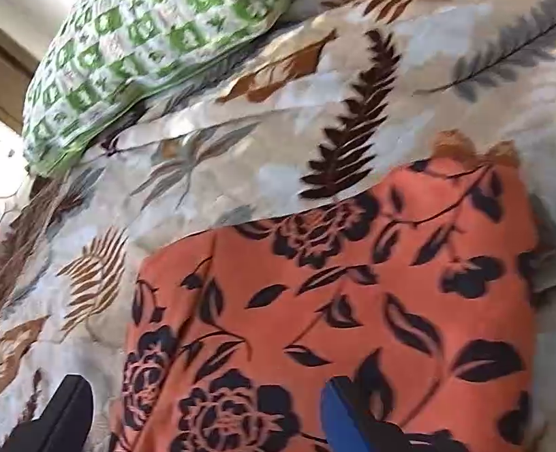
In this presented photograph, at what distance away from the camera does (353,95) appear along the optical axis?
36.3 centimetres

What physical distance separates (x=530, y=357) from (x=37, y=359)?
45.9 centimetres

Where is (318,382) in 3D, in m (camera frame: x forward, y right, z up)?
(0.181, 0.020, -0.070)

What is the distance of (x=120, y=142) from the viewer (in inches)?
22.84

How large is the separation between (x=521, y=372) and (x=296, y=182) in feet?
0.796

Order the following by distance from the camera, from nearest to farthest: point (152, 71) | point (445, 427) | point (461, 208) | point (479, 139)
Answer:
1. point (445, 427)
2. point (461, 208)
3. point (479, 139)
4. point (152, 71)

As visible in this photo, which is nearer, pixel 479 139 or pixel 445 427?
pixel 445 427

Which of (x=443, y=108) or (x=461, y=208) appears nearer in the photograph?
(x=461, y=208)

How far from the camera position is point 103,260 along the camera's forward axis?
0.443 metres

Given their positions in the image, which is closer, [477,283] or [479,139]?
[477,283]

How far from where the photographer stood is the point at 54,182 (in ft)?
2.286

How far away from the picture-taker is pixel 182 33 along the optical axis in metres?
0.475

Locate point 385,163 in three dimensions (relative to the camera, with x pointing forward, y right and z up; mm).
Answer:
(306, 82, 47)

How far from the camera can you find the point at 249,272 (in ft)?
0.818

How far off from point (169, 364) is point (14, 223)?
0.619 metres

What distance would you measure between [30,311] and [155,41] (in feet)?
1.284

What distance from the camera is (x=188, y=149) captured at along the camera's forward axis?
47.8 cm

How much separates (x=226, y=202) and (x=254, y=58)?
241 millimetres

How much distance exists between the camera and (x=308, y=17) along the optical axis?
1.663ft

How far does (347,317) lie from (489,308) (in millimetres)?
68

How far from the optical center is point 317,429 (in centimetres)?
16.9

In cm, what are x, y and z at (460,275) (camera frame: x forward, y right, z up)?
(17.3, 8.2, -2.0)

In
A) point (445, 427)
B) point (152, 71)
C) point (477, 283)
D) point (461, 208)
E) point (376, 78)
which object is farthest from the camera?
point (152, 71)
